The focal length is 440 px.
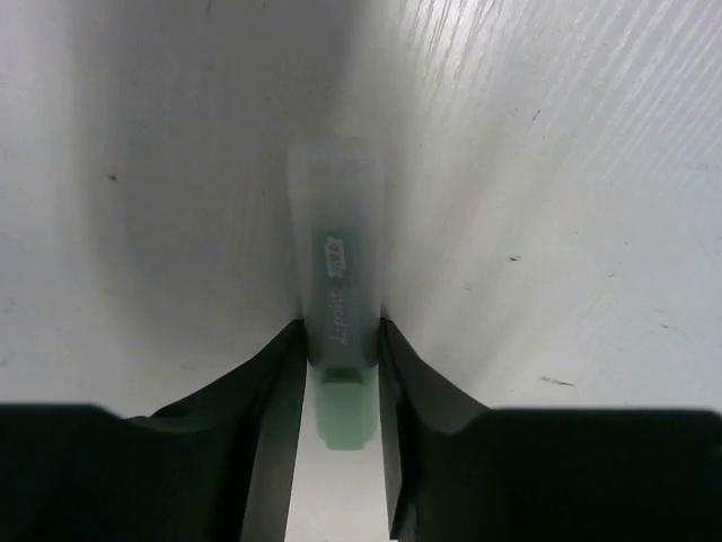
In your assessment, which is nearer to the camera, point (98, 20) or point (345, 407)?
point (98, 20)

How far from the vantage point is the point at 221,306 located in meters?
0.144

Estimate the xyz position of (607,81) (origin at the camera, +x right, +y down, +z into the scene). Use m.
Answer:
(0.057, -0.045, 0.101)

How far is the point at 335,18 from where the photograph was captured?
9.3 centimetres

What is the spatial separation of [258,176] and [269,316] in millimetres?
50

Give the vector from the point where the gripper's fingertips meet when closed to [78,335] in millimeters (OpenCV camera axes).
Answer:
(-92, 4, 2)

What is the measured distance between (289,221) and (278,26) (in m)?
0.048

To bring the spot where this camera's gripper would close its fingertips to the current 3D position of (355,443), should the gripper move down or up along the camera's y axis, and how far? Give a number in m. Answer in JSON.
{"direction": "down", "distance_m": 0.047}

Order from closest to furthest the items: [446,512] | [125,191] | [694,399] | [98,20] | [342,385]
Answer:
[446,512] → [98,20] → [125,191] → [342,385] → [694,399]

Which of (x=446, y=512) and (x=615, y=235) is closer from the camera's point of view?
(x=446, y=512)

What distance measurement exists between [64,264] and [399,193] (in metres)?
0.103

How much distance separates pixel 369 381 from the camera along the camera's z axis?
14.9cm

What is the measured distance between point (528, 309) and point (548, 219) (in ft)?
0.113

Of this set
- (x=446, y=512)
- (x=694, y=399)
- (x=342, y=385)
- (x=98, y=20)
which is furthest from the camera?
(x=694, y=399)

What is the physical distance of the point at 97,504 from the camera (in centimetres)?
3.6

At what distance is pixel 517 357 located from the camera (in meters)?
0.160

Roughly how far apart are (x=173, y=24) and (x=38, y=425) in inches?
3.55

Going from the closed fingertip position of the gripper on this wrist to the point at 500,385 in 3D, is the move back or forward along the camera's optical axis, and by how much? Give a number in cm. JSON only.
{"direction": "forward", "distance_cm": 2.1}

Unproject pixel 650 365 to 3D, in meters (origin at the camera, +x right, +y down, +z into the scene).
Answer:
(0.108, 0.033, 0.164)

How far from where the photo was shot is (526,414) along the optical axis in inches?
1.34

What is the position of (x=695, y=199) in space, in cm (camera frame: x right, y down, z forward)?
(9.2, -2.2, 12.0)

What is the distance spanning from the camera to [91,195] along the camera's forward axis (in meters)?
0.118

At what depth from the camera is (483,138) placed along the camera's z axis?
109mm

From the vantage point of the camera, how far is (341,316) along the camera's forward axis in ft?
0.435

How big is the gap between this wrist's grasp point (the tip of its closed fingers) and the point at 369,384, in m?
0.022
